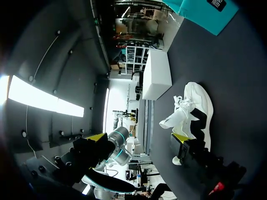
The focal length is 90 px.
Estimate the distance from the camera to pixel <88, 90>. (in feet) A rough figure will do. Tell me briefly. About 13 feet from the camera.
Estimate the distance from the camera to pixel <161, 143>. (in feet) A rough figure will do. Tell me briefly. About 2 feet from the camera.
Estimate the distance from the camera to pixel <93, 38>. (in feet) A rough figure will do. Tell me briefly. About 8 feet from the camera.
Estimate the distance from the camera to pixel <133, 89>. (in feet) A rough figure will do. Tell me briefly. About 15 feet from the camera.
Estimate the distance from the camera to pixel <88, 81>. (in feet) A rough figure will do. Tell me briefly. About 13 feet from the camera.
